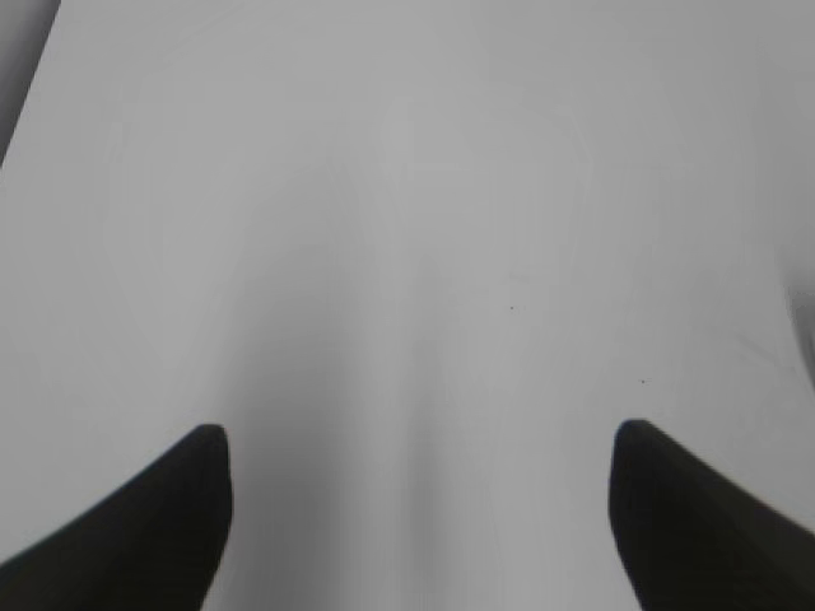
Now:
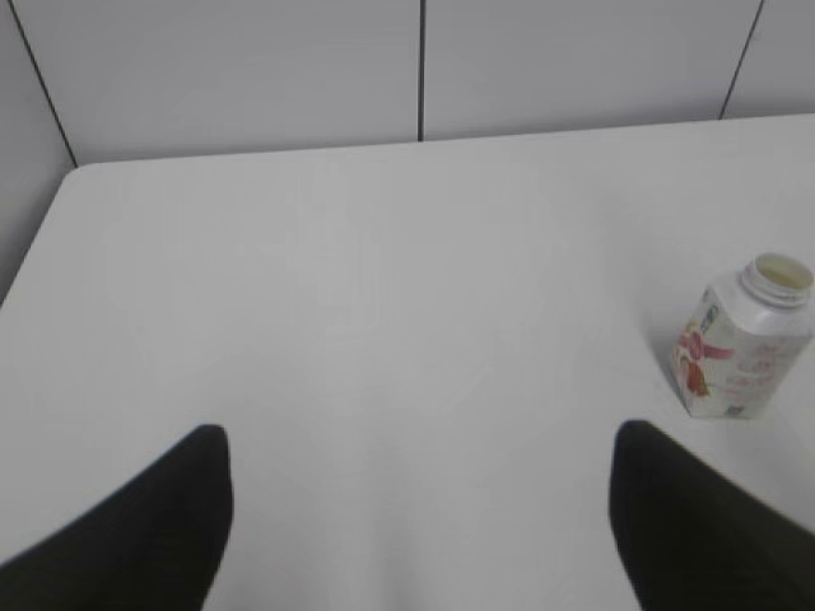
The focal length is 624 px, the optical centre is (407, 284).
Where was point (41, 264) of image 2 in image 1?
[39, 119]
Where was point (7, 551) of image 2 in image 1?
[16, 496]
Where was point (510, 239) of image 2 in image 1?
[611, 121]
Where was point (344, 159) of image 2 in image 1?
out of view
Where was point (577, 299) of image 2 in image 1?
[689, 218]
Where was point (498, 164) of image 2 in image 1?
out of view
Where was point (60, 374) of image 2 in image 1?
[66, 275]
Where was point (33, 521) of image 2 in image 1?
[42, 462]
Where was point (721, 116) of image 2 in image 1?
out of view
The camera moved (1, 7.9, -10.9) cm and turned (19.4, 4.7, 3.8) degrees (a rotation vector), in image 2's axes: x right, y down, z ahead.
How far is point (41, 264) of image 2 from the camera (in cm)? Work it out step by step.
Match in image 1: (39, 119)
Lens distortion: small
Without the rotation = (39, 119) rotated by (-19.4, -4.7, -3.8) degrees = (-27, 358)
Shift in y = 358 - 264 = 94 px
Pixels from centre = 358 - 284 = 74 px
Depth = (focal length × move down - pixels from centre × move ahead) / shift = (624 × 7.9 - 74 × (-10.9)) / 94 = (4929.6 - (-806.6)) / 94 = 5736.2 / 94 = 61.0 cm
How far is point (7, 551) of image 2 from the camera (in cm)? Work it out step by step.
Match in image 1: (16, 496)
Lens distortion: small
Without the rotation = (16, 496) rotated by (-19.4, -4.7, -3.8) degrees = (-132, 839)
Shift in y = 839 - 551 = 288 px
Pixels from centre = 839 - 284 = 555 px
Depth = (focal length × move down - pixels from centre × move ahead) / shift = (624 × 7.9 - 555 × (-10.9)) / 288 = (4929.6 - (-6049.5)) / 288 = 10979.1 / 288 = 38.1 cm
